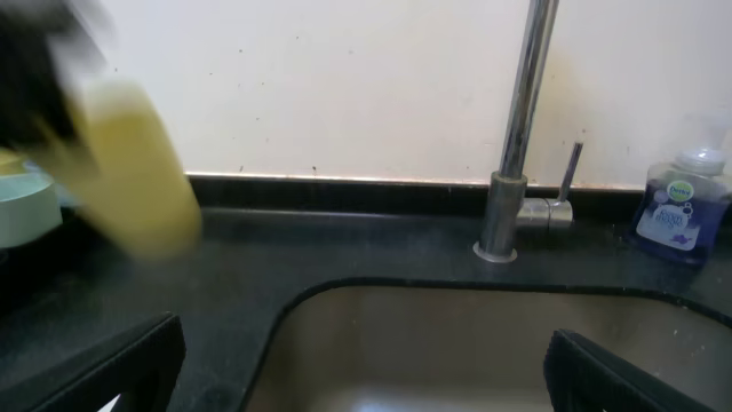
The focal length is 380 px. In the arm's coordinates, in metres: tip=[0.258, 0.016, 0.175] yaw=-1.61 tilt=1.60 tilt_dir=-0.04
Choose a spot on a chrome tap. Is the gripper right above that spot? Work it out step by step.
Chrome tap: at (517, 149)
Going straight down, the gripper lands: below the picture
Gap right in the picture ≈ 0.145 m
Gap up in the picture ≈ 0.291 m
Picture right, in the arm's axes = (cos(yaw), sin(yaw)) = (cos(-1.61), sin(-1.61)) = (-0.039, -0.999)
Picture up, in the arm's axes = (-sin(yaw), cos(yaw)) = (0.999, -0.039)
Move = gap right * picture right + gap up * picture up = 0.145 * (-0.039, -0.999) + 0.291 * (0.999, -0.039) = (0.285, -0.156) m
Goal = tip + move = (0.258, 0.016) + (0.285, -0.156) = (0.543, -0.140) m
Distance to move = sqrt(0.285^2 + (-0.156)^2) = 0.325 m
Lined up (within 0.02 m)? 0.325 >= 0.02, so no
